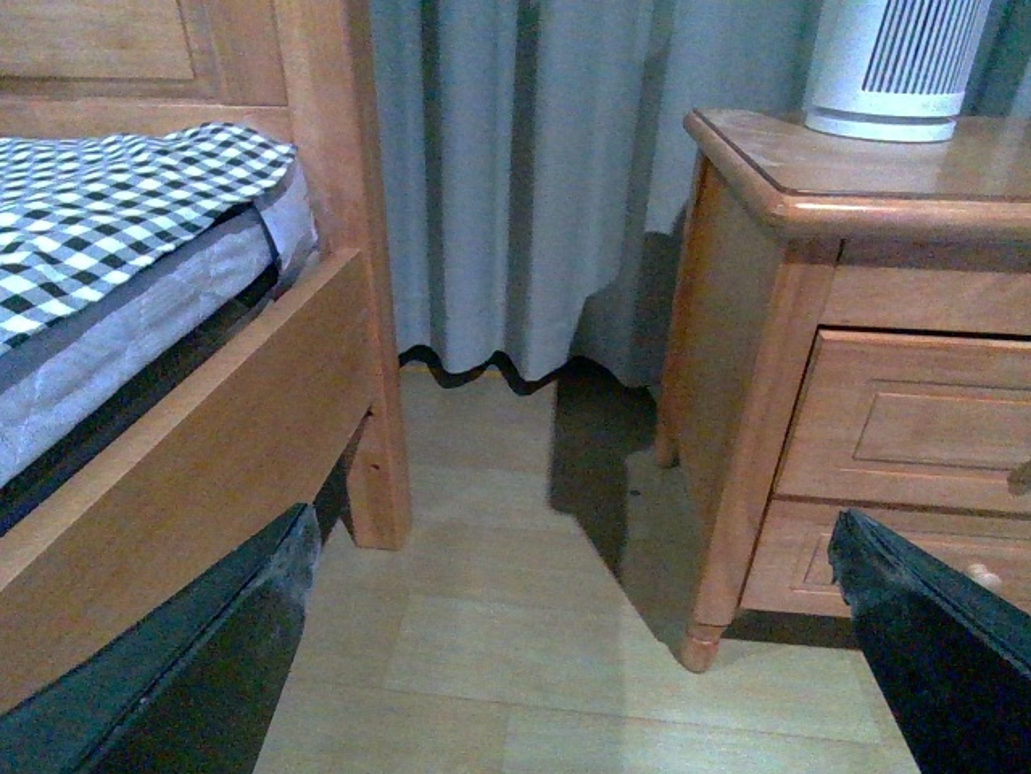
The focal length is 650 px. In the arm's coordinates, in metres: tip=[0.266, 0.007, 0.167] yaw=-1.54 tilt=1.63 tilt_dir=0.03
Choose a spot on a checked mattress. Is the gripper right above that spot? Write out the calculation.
Checked mattress: at (113, 194)
Where the gripper would land: below the image
Gap right in the image ≈ -0.239 m
Gap up in the image ≈ 0.299 m
Image right, in the arm's axes = (cos(yaw), sin(yaw)) = (cos(-1.54), sin(-1.54)) = (0.031, -1.000)
Image up, in the arm's axes = (-sin(yaw), cos(yaw)) = (1.000, 0.031)
Move = gap right * image right + gap up * image up = -0.239 * (0.031, -1.000) + 0.299 * (1.000, 0.031) = (0.292, 0.248) m
Goal = tip + move = (0.266, 0.007) + (0.292, 0.248) = (0.558, 0.255) m
Distance to move = sqrt(0.292^2 + 0.248^2) = 0.383 m
Lined up (within 0.02 m)? 0.383 >= 0.02, so no
